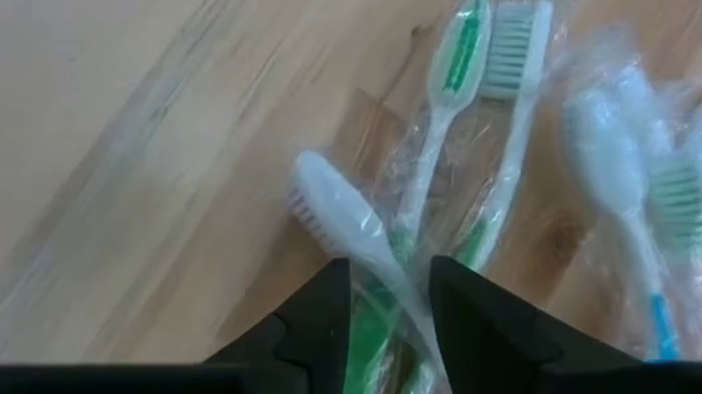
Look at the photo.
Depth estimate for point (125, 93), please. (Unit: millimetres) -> 112 mm.
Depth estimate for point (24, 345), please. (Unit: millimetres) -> 107 mm.
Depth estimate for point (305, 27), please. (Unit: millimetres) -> 119 mm.
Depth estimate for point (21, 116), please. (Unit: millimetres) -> 108 mm.
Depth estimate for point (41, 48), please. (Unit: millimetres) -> 109 mm.
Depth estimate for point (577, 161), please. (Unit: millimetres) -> 120 mm.
